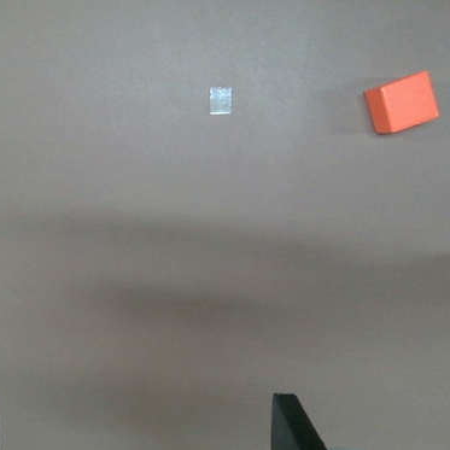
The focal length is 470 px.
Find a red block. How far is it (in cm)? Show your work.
Location: (401, 104)
Edge pixels: (395, 81), (410, 126)
Size in pixels = sqrt((410 - 395)^2 + (126 - 81)^2) = 47 px
True size: about 4.8 cm
Depth = focal length * true size / size in pixels = 470 * 4.8 / 47 = 48.0 cm
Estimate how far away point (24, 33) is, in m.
0.54
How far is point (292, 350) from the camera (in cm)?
58.4
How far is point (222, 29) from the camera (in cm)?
52.1
